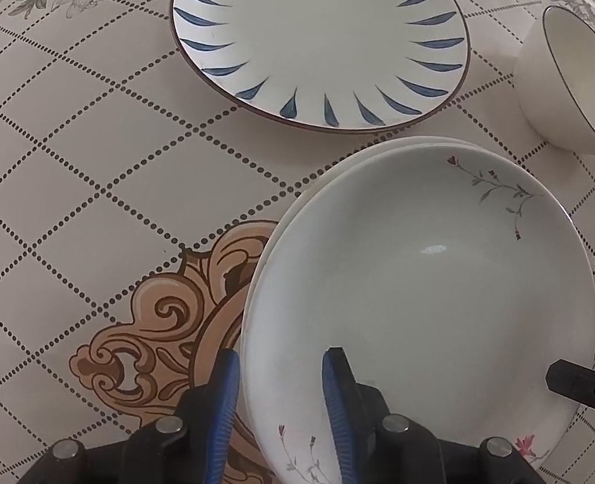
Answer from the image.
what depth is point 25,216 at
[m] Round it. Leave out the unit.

0.17

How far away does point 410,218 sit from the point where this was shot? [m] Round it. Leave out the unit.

0.14

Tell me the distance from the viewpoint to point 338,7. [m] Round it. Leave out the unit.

0.20

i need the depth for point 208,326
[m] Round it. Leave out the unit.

0.18

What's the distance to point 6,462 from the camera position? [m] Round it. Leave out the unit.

0.15

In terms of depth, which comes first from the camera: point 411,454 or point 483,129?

point 411,454

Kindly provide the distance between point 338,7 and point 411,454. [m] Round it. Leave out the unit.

0.24

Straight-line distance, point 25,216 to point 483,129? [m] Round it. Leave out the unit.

0.30

